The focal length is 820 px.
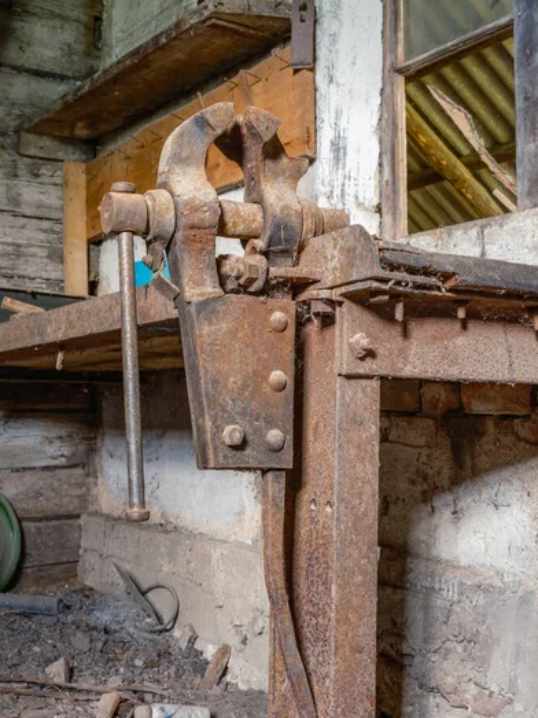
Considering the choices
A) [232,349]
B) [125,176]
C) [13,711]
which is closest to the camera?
[232,349]

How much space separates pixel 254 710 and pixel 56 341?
60.5 inches

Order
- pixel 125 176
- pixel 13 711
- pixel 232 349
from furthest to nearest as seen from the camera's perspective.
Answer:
pixel 125 176 > pixel 13 711 > pixel 232 349

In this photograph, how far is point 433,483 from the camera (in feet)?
8.78

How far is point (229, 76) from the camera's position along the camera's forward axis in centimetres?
358

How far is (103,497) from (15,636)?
1.14m

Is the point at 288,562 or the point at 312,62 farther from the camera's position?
the point at 312,62

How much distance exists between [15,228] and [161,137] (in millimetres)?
1048

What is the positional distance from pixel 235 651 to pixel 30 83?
10.4 ft

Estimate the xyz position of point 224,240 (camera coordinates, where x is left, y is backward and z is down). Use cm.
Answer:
(20, -363, -52)

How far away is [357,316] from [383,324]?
7 centimetres

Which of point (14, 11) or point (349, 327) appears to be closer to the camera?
point (349, 327)

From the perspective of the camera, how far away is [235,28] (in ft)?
10.3

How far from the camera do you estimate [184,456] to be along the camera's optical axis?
156 inches

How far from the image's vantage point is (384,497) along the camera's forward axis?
2836 millimetres

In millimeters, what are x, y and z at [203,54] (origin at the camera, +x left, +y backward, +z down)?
(270, -3439, -1261)

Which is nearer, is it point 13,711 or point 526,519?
point 526,519

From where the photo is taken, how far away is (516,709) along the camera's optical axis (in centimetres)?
232

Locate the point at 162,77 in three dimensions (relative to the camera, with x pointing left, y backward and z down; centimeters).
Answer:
(48, -374, -127)

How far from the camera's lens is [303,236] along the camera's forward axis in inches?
60.8

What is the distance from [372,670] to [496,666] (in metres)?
1.04

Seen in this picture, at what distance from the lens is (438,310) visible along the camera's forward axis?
166cm

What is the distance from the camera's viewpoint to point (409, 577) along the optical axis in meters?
2.70
